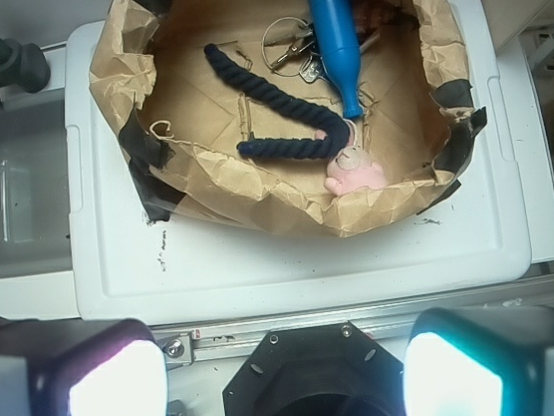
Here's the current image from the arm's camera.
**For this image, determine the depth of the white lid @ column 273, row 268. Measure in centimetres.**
28.7 centimetres

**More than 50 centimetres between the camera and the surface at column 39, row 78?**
nope

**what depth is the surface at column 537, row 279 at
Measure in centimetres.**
28.1 centimetres

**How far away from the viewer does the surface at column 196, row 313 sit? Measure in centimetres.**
28.4 centimetres

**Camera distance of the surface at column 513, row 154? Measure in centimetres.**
29.5 centimetres

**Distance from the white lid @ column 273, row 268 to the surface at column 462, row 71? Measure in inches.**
7.9 inches

